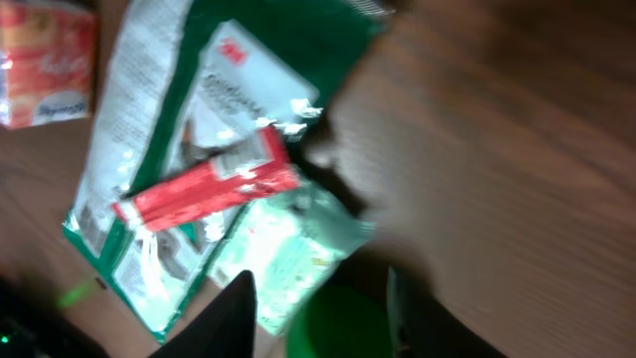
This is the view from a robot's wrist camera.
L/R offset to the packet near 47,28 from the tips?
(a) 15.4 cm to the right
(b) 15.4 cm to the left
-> (b) 15.4 cm to the left
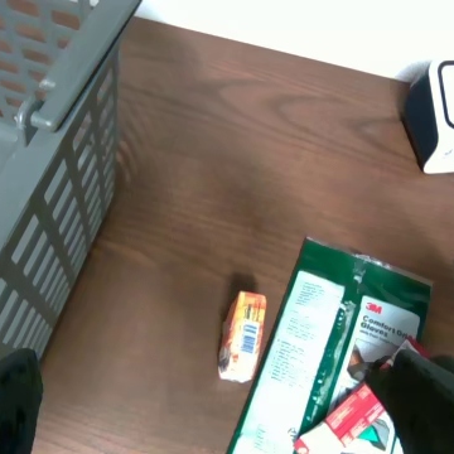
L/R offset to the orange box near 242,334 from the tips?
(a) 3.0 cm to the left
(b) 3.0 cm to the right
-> (b) 3.0 cm to the right
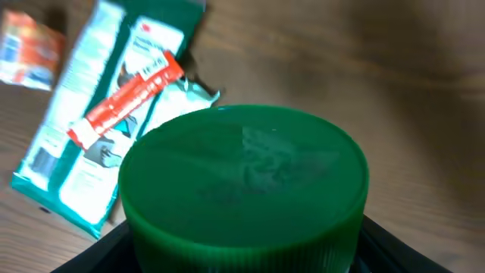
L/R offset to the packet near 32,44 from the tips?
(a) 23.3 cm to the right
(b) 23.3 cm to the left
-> (b) 23.3 cm to the left
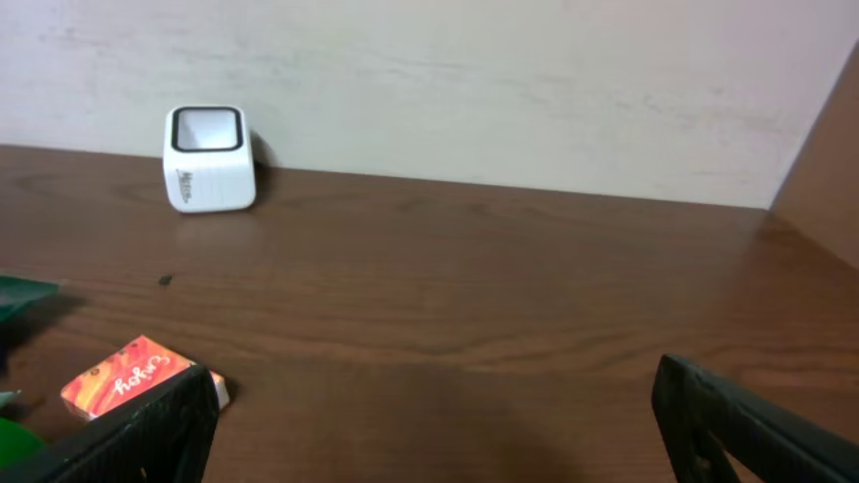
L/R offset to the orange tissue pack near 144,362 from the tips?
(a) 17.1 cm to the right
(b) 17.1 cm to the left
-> (b) 17.1 cm to the left
